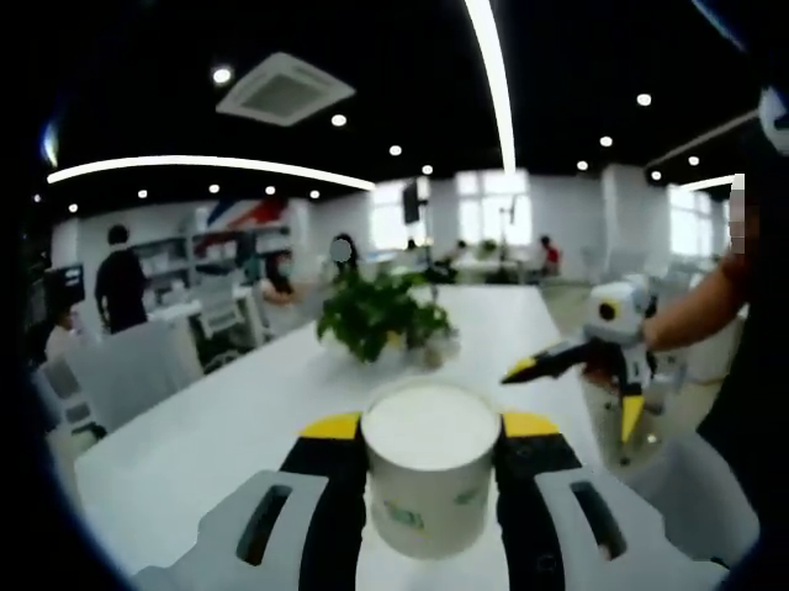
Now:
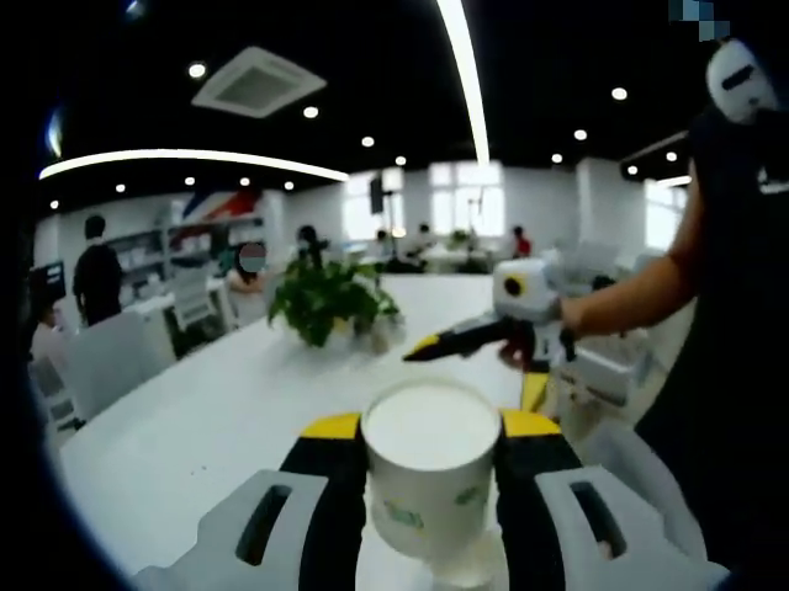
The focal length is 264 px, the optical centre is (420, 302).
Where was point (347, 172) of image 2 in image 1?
[373, 182]
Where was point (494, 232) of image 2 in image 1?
[522, 241]
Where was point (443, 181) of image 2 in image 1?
[469, 190]
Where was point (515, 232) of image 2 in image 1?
[543, 241]
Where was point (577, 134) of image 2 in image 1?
[603, 141]
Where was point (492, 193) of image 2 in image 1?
[521, 202]
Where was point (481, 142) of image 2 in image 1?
[508, 149]
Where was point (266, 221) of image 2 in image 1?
[293, 229]
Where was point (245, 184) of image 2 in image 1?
[271, 192]
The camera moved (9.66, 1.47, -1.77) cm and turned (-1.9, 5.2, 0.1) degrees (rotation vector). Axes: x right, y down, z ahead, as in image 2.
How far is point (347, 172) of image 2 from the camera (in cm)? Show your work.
Match in image 1: (373, 182)
Lens distortion: too large to triangulate
Depth ~ 567.7 cm
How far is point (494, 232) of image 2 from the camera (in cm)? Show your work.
Match in image 1: (522, 241)
Lens distortion: small
With the camera's turn undone = (522, 241) rotated by (1.9, -5.2, -0.1) degrees = (496, 234)
Parallax in x = 496 - 494 = 2 px, too small to triangulate
Depth ~ 529.8 cm
